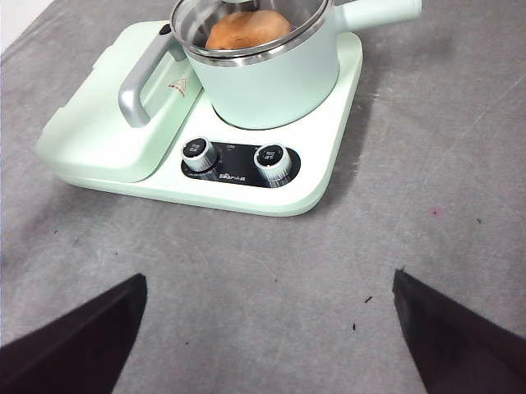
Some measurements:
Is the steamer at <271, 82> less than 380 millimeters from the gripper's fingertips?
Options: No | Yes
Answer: Yes
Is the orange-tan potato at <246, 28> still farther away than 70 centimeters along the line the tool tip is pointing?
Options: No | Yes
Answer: No
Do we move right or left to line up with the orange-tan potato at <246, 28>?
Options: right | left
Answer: left
